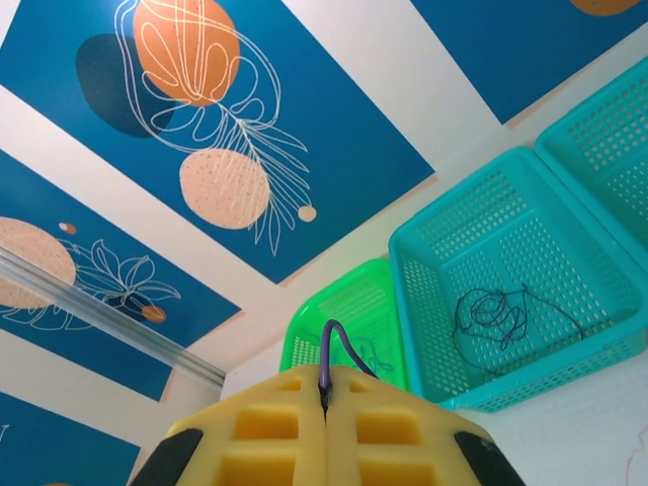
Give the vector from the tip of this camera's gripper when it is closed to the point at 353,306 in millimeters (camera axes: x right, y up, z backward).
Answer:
(60, -88, -672)

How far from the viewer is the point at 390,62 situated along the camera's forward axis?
0.573 m

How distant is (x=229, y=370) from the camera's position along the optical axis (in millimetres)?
1096

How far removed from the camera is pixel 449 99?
0.599m

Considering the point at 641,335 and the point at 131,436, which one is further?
the point at 131,436

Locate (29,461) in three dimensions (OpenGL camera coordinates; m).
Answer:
(-0.542, -0.404, -0.732)

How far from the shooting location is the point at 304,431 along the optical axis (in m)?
0.064

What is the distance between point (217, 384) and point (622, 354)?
0.950 meters

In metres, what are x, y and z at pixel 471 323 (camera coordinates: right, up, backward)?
(0.221, -0.119, -0.588)

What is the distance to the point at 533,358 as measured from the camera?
489 millimetres

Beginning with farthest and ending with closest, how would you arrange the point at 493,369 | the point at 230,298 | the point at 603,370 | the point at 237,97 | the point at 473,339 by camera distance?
the point at 230,298 > the point at 237,97 > the point at 473,339 > the point at 493,369 > the point at 603,370

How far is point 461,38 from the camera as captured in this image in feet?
1.793

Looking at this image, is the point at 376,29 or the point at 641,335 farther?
the point at 376,29

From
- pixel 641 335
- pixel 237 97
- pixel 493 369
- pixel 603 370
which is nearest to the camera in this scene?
pixel 641 335

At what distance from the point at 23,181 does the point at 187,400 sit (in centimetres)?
63.3

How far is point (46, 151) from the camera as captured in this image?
70.6 cm

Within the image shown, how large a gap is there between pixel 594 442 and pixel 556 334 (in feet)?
0.414

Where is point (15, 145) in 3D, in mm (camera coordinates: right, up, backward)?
(-546, 174, -702)

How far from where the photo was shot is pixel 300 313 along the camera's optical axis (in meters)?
0.786

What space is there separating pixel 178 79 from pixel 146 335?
2.195ft

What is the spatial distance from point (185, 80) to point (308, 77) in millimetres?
190

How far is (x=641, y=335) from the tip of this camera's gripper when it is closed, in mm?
426

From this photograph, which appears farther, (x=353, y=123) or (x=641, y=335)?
(x=353, y=123)

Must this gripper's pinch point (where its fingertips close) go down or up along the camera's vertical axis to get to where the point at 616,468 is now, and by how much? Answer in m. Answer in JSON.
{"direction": "down", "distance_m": 0.180}

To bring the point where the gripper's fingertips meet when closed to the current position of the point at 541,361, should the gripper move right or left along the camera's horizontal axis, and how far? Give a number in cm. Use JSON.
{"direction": "right", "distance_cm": 20.8}

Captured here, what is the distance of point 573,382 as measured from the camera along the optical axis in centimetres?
44.4

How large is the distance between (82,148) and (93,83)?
129 mm
